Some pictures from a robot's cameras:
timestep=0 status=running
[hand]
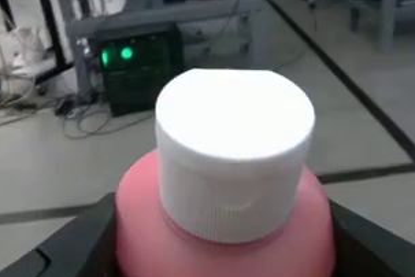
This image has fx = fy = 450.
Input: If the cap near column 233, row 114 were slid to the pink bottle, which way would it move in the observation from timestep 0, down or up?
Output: down
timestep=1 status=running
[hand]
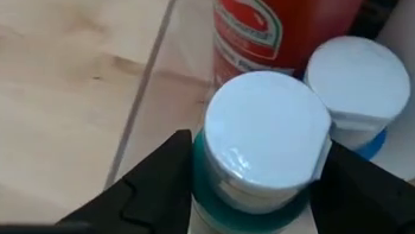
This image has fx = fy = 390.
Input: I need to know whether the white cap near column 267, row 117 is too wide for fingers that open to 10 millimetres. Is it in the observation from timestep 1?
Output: yes
